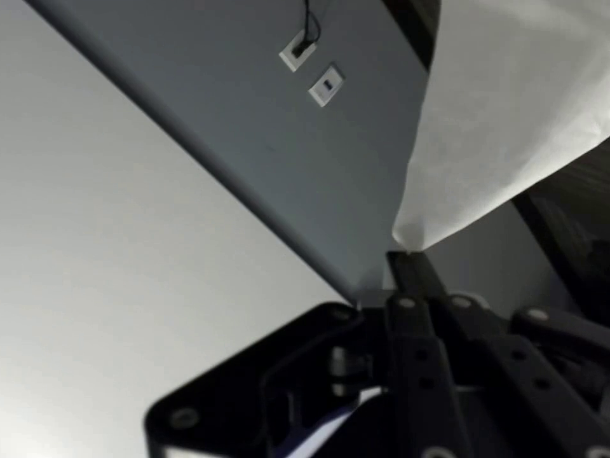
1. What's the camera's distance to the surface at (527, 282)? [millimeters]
Its depth is about 1973mm.
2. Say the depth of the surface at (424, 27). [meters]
The surface at (424, 27) sits about 1.62m away.
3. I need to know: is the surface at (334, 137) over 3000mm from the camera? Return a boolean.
False
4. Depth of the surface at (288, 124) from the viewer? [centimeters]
The camera is 141cm from the surface at (288, 124).
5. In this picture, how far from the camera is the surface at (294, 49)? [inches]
55in.
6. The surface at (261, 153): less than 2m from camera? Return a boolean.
True
